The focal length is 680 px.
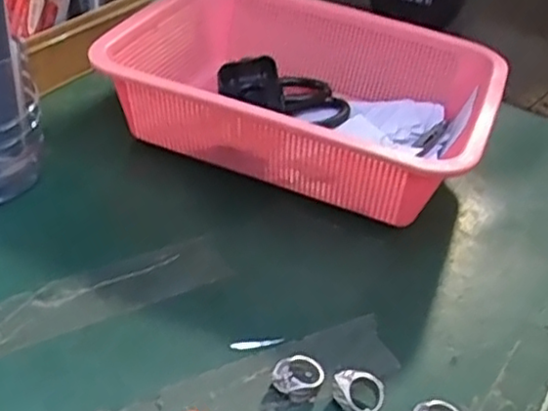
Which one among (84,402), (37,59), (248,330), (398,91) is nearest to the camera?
(84,402)

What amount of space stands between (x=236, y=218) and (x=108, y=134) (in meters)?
0.150

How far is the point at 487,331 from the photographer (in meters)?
0.438

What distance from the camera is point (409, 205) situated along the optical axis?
0.480 metres

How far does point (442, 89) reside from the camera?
0.591 m

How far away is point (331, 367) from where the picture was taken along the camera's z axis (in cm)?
40.0

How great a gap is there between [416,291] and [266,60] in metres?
0.236

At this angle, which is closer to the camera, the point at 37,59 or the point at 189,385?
the point at 189,385

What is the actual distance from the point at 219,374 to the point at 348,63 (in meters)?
0.351

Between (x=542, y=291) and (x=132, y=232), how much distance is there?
287 millimetres

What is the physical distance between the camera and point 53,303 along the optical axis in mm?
417

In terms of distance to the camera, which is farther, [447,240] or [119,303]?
[447,240]

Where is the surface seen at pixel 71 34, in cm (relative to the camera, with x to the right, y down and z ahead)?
(-17.6, -14.9, 58.6)

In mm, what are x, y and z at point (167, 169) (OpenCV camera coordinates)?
(-84, -29, 536)

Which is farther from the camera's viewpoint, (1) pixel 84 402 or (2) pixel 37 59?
(2) pixel 37 59

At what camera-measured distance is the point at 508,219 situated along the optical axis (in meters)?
0.527

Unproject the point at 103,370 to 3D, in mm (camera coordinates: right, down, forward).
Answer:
(-96, 93, 383)

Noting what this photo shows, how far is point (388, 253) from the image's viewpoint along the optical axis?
0.491 metres

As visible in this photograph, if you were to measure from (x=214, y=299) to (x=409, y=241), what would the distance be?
157mm

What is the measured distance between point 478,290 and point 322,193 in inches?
5.05

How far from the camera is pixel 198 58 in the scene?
647 mm

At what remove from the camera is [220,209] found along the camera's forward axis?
1.637 ft

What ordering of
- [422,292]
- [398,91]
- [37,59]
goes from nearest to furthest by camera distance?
[422,292]
[37,59]
[398,91]
